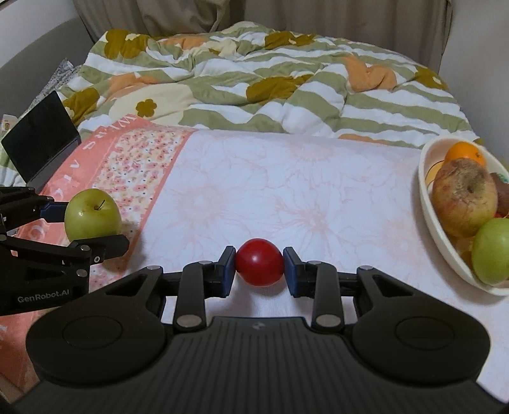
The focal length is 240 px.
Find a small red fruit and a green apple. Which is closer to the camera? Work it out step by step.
Small red fruit: pixel (259, 266), depth ≈ 12.7 cm
Green apple: pixel (93, 214), depth ≈ 14.7 cm
Comparison: 12.7 < 14.7
Closer to the camera: small red fruit
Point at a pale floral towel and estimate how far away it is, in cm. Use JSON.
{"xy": [286, 197], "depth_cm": 21.9}
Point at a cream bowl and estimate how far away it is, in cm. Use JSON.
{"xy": [428, 204], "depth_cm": 16.6}
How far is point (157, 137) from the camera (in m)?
0.281
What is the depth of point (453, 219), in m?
0.147
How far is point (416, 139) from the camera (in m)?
0.450
